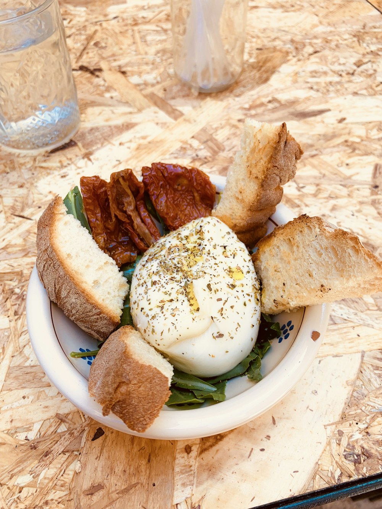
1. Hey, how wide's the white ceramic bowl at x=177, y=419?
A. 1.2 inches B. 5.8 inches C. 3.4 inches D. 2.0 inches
B
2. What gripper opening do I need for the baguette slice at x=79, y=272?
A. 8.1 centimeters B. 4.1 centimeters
B
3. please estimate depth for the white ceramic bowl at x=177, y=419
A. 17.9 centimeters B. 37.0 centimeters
B
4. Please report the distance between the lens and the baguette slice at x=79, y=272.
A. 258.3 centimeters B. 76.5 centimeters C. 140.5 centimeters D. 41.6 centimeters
D
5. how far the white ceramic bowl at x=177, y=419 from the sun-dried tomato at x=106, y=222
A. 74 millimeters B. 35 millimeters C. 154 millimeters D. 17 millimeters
C
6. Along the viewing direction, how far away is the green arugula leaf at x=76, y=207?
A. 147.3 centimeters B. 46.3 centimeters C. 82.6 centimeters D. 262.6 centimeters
B
